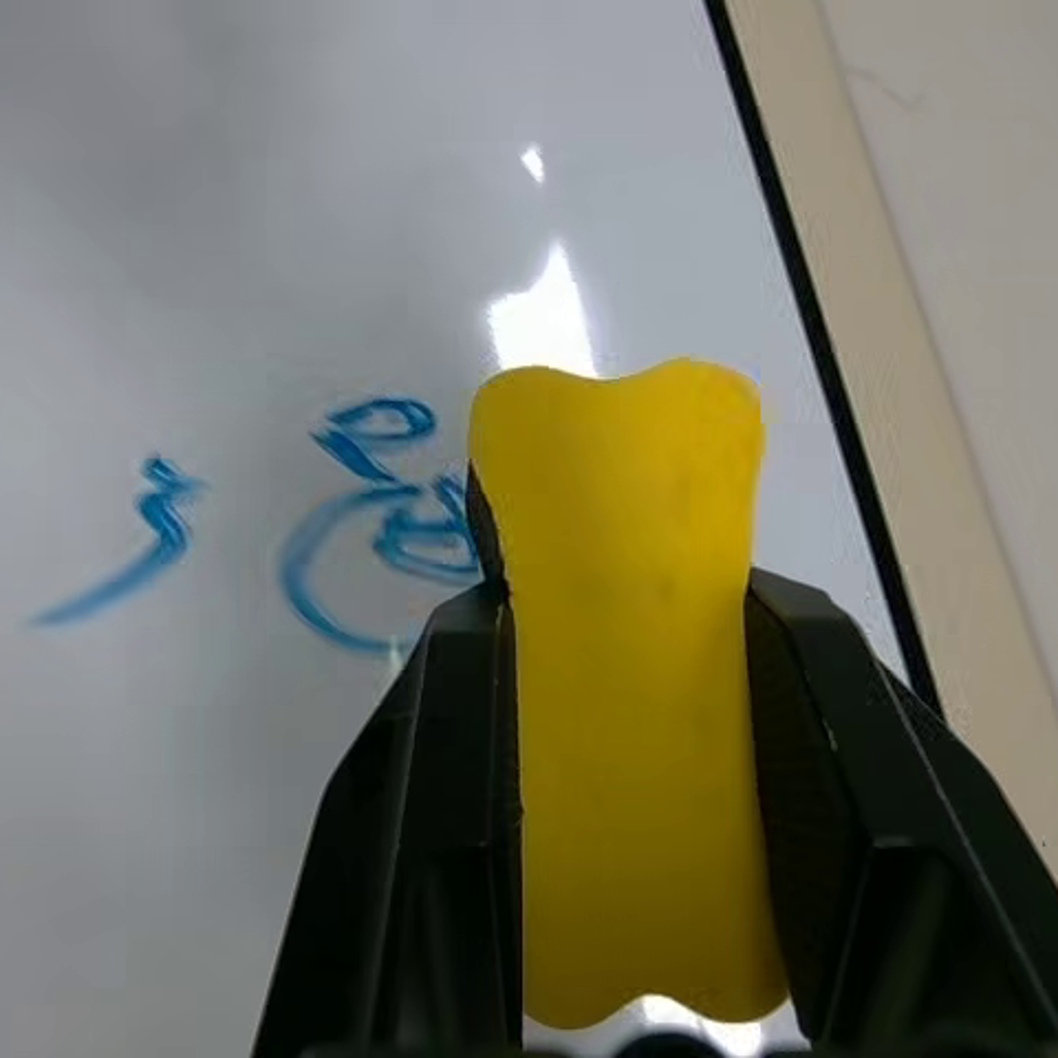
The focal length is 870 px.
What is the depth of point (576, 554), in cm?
8.7
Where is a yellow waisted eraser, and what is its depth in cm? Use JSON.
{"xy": [620, 483], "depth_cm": 8.9}
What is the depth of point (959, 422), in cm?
17.6
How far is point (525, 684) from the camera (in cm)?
8.5
